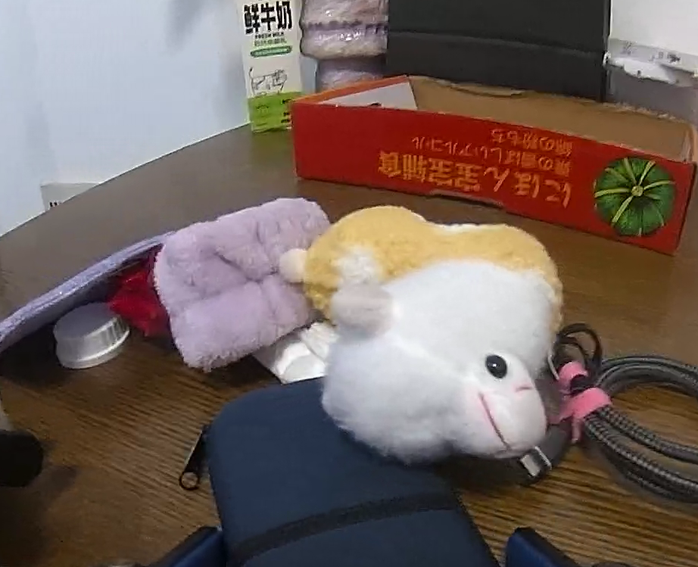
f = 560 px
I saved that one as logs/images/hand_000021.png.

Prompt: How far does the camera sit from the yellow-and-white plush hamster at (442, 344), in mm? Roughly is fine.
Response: about 139 millimetres

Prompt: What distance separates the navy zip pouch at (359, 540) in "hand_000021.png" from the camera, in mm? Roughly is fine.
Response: about 114 millimetres

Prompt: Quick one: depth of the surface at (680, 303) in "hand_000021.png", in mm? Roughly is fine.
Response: about 292 millimetres

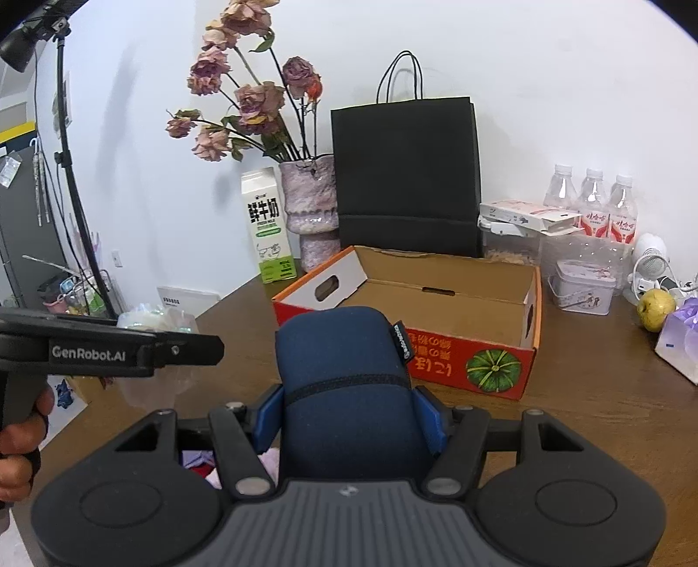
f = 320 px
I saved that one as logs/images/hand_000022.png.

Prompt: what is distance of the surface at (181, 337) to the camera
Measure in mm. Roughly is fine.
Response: about 154 millimetres

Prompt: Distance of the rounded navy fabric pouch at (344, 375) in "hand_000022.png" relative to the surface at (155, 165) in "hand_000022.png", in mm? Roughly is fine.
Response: about 1131 millimetres

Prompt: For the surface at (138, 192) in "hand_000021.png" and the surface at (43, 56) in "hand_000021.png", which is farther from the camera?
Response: the surface at (43, 56) in "hand_000021.png"

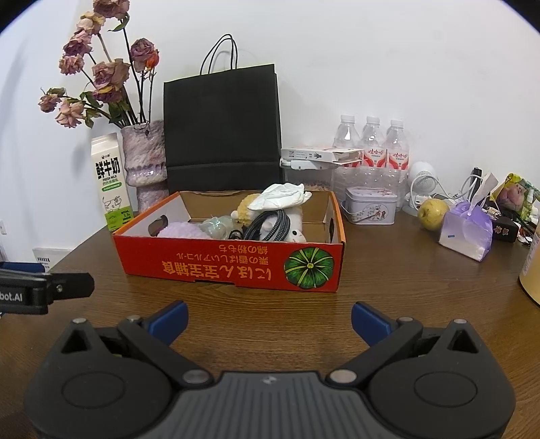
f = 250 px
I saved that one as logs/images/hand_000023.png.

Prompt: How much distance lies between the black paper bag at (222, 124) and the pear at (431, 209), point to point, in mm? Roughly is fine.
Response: about 452 millimetres

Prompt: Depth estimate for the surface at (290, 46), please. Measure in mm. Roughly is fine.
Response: about 453 millimetres

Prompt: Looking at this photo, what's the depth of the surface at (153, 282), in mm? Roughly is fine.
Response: about 332 millimetres

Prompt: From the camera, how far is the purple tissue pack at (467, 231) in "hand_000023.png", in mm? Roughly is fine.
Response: about 345 millimetres

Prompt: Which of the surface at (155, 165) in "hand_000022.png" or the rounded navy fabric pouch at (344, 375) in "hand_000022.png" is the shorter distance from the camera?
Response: the rounded navy fabric pouch at (344, 375) in "hand_000022.png"

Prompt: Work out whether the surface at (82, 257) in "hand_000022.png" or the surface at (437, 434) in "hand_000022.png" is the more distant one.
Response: the surface at (82, 257) in "hand_000022.png"

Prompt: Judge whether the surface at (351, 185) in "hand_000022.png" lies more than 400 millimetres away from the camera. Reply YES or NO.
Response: YES

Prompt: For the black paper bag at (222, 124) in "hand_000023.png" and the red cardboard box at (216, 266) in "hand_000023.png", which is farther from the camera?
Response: the black paper bag

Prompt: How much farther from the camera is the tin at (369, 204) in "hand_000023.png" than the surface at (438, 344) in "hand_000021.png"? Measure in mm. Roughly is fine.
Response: 333 millimetres

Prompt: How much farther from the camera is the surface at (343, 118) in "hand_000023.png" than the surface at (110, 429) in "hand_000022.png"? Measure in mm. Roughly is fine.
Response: 175 millimetres

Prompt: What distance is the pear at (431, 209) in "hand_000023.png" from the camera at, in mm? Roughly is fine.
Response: about 424 millimetres

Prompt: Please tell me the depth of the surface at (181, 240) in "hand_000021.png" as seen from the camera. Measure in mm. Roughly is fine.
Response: about 217 millimetres

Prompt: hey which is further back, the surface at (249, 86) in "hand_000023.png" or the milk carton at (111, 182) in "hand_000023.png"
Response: the milk carton at (111, 182) in "hand_000023.png"

